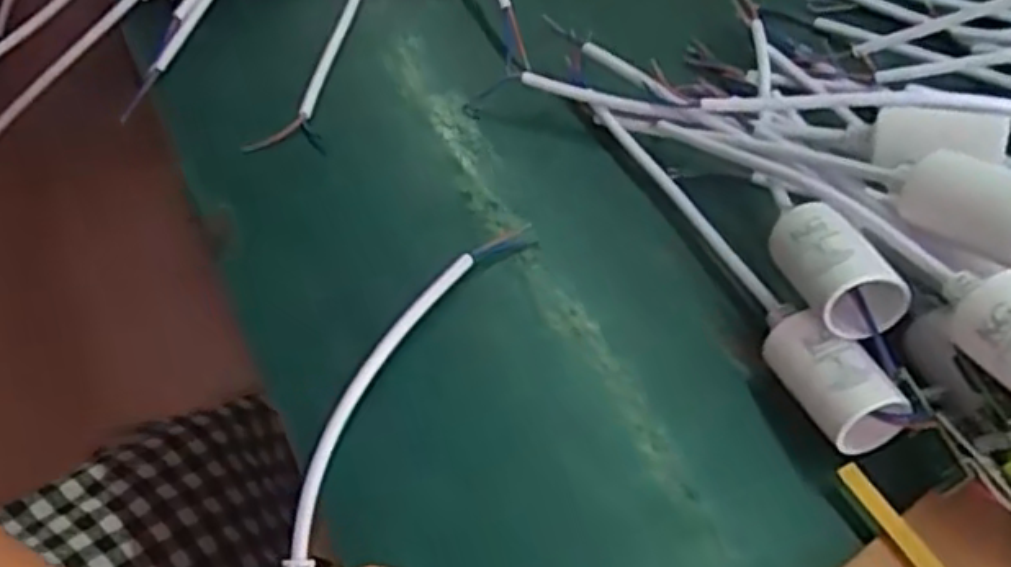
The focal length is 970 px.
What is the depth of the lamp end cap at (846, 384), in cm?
32.3
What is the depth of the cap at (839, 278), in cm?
32.0
